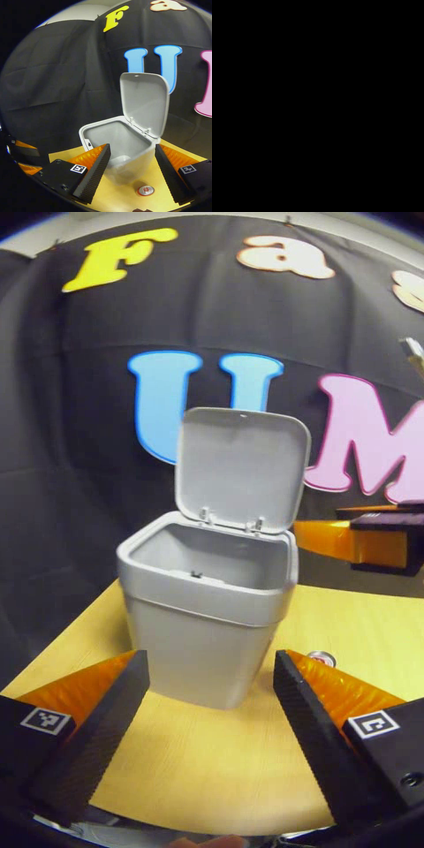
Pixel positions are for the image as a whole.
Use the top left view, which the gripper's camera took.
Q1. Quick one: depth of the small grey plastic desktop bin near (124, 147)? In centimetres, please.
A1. 45.5 cm

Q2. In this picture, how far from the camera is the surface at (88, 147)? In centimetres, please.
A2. 25.3 cm

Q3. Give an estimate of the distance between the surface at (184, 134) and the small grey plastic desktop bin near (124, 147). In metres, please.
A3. 0.349 m

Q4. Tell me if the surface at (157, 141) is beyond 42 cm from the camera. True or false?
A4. False

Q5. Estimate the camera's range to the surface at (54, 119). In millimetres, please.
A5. 782 mm

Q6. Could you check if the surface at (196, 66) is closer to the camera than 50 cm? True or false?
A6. True

